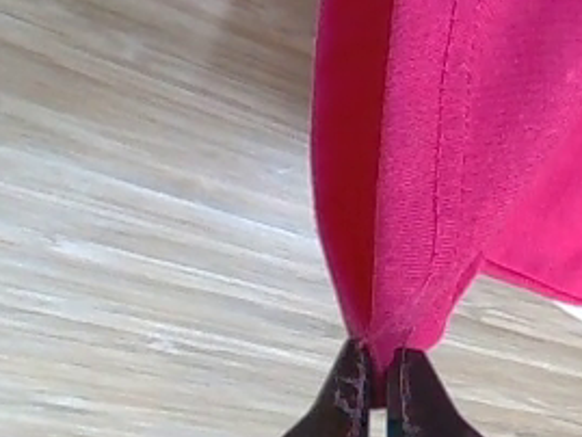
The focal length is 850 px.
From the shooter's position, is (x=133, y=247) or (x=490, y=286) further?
(x=490, y=286)

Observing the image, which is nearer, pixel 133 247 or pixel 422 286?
pixel 422 286

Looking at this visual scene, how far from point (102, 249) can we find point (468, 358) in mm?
118

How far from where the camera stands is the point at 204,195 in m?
0.216

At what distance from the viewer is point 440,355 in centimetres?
26.0

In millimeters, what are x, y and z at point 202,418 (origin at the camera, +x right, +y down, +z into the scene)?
(-25, 57, 244)

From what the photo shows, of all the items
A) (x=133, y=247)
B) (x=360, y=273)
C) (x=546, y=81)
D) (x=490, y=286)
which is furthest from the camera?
(x=490, y=286)

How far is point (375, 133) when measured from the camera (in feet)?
0.571

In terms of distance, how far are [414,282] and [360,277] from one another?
0.037 feet

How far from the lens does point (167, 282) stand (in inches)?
8.78

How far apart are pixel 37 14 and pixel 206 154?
4.9 centimetres

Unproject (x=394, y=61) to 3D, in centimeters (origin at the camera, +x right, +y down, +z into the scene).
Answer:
(2.2, -3.2, 17.7)

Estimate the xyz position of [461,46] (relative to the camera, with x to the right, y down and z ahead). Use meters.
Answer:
(0.038, -0.038, 0.188)

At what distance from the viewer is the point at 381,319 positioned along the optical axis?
0.508 feet

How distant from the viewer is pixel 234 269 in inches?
8.94

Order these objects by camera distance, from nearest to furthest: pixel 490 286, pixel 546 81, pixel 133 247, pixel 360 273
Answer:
pixel 360 273 → pixel 546 81 → pixel 133 247 → pixel 490 286

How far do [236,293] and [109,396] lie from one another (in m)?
0.044

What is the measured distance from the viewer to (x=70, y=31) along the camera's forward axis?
0.192 metres

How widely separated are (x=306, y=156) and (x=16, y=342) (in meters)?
0.085

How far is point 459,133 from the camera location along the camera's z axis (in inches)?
7.42

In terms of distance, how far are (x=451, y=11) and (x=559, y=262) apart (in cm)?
10.0

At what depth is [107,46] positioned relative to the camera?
0.195 metres

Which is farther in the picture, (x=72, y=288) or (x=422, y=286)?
(x=72, y=288)
